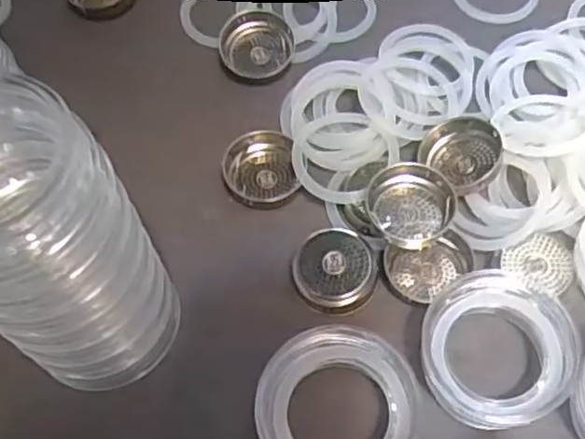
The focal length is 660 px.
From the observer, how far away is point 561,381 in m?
0.294

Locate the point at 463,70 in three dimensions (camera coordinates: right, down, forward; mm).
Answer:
(103, -90, 395)

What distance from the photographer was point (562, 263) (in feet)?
1.074

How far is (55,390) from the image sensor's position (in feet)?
1.040

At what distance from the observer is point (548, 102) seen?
1.251ft

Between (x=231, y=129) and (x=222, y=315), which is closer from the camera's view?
(x=222, y=315)

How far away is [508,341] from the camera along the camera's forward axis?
0.321 metres

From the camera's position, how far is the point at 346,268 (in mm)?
332

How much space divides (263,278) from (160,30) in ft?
0.604

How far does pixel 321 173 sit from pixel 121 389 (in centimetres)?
15.2

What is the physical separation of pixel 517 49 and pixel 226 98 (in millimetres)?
181

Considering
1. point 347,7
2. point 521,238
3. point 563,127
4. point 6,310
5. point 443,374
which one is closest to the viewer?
point 6,310

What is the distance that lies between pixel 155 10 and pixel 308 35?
10.4 cm

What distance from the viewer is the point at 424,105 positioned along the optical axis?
38.7 cm

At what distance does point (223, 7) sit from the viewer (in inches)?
17.30

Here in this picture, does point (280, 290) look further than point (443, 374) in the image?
Yes

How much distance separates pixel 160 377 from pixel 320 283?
0.088 meters

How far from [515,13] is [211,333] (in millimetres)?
287

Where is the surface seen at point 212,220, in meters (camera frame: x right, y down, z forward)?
(-0.043, 0.001, 0.362)

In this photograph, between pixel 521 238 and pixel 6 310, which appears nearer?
pixel 6 310

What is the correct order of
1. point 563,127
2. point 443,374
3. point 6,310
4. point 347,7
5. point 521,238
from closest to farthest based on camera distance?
point 6,310, point 443,374, point 521,238, point 563,127, point 347,7

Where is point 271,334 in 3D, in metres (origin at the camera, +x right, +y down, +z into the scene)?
(-0.011, 0.058, 0.339)

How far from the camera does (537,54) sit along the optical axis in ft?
1.304
